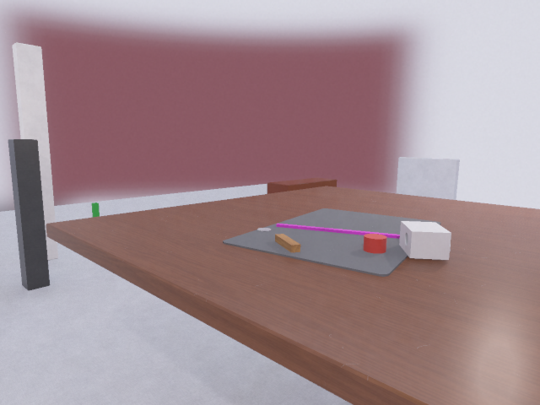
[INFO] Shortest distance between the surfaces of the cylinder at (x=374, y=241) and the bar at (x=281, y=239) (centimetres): 9 cm
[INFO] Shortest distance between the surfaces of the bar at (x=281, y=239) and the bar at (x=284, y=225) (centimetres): 9 cm
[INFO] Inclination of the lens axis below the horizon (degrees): 9°
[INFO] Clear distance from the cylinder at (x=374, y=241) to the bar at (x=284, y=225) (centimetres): 7 cm
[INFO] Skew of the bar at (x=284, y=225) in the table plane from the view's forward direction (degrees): 70°
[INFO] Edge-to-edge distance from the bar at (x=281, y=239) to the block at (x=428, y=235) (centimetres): 15 cm
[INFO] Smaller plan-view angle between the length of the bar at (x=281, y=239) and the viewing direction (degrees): 20°
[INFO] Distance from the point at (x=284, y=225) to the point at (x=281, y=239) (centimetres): 12 cm
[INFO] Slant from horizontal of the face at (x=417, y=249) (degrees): 90°
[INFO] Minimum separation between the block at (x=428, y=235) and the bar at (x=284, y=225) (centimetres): 3 cm
